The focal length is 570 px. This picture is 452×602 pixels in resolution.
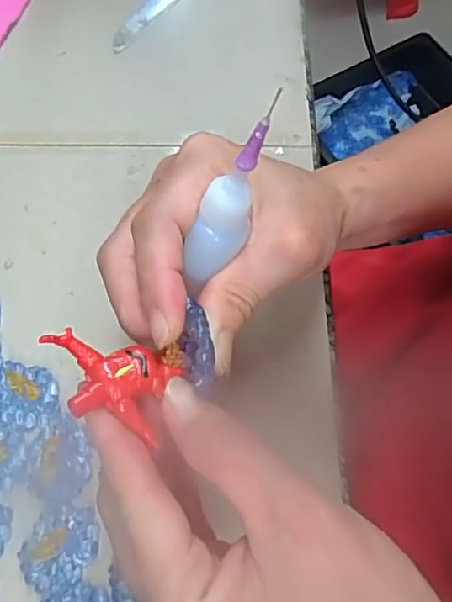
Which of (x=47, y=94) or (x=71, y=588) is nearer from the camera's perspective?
(x=71, y=588)

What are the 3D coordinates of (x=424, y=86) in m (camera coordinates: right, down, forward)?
(0.374, -0.416, 1.102)

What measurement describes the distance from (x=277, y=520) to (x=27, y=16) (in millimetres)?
357

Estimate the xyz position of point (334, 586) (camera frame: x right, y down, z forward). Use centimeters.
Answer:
(2.7, 7.2, 16.2)

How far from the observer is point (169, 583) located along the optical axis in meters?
0.162

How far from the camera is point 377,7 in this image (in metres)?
1.238

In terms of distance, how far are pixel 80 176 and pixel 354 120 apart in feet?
2.828

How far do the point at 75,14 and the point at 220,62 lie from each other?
0.109 metres

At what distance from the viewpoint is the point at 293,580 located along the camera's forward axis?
0.162 m

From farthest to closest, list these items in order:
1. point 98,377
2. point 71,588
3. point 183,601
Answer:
point 71,588 → point 98,377 → point 183,601

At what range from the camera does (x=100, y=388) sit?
0.184 metres

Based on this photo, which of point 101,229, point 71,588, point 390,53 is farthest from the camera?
point 390,53

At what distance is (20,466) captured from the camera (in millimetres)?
278

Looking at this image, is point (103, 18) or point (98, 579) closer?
point (98, 579)

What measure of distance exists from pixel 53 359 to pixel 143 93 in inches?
6.95

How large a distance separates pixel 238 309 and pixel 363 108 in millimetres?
988

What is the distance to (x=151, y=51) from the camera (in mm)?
363

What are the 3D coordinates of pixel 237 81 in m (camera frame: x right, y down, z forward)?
(0.007, -0.143, 0.360)

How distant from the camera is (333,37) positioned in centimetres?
138.8

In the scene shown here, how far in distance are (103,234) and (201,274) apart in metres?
0.131

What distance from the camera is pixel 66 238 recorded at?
0.320 m

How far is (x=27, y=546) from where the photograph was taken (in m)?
0.267

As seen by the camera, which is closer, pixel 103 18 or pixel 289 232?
pixel 289 232
